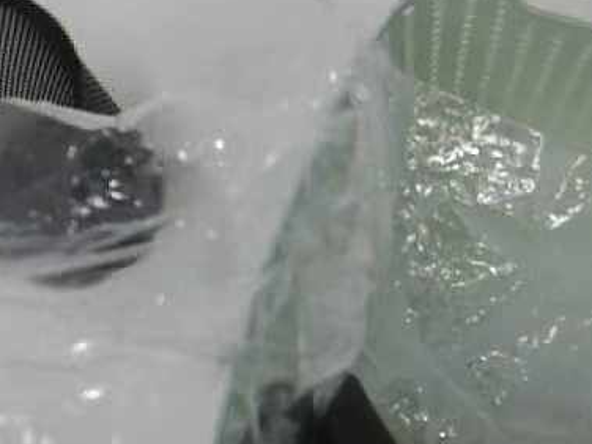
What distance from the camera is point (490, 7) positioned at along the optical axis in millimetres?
268

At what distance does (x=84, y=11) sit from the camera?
37.5 centimetres

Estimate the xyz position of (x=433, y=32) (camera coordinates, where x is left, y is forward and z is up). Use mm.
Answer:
(-49, 276, 67)

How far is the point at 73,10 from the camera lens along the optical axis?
14.81 inches

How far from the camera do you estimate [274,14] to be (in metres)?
0.360

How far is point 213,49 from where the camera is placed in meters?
0.360

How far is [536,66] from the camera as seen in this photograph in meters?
0.281

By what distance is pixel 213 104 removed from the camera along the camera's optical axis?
1.113 ft

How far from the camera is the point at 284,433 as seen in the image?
0.318 feet

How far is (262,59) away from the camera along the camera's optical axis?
0.354 m
